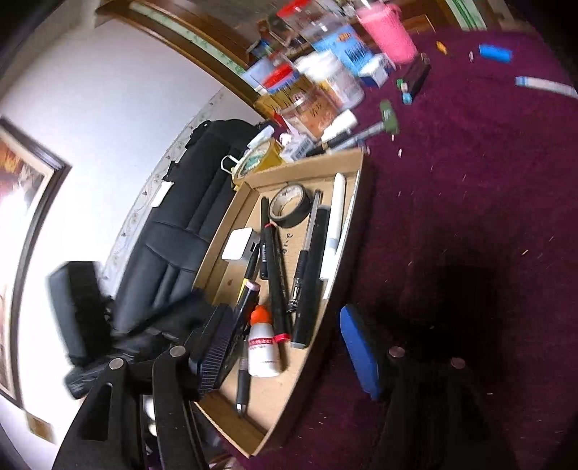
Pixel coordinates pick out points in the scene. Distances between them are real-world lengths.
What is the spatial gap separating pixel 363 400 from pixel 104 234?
5.031ft

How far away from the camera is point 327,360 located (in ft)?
0.538

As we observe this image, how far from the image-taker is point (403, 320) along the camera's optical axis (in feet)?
0.453

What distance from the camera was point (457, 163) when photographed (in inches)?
5.96

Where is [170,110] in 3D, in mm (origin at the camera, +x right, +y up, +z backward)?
(-824, 990, -1208)

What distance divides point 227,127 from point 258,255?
1.363 metres

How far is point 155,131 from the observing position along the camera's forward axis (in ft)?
3.871

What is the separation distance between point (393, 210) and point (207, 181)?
1.216 metres

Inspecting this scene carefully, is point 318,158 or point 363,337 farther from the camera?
point 318,158

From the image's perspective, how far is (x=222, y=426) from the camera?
0.152 metres

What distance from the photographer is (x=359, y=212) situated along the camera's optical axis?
0.186m

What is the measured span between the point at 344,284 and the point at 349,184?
11.9 cm

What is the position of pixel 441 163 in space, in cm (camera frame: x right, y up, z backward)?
(15.1, 8.3, -16.4)

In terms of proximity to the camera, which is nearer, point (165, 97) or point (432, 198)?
point (432, 198)

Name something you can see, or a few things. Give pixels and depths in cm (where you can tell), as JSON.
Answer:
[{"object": "shallow cardboard tray", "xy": [339, 169], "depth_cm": 23.0}, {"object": "yellow tape roll", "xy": [258, 162]}, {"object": "blue lighter", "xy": [495, 52]}, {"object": "orange cap", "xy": [260, 314], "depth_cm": 20.6}, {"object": "white adapter", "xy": [237, 244], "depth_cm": 28.5}, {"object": "pink cup", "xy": [388, 30]}]

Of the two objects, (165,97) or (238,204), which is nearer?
(238,204)

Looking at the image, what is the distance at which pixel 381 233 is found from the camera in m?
0.186

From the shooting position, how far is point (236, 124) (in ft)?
4.368
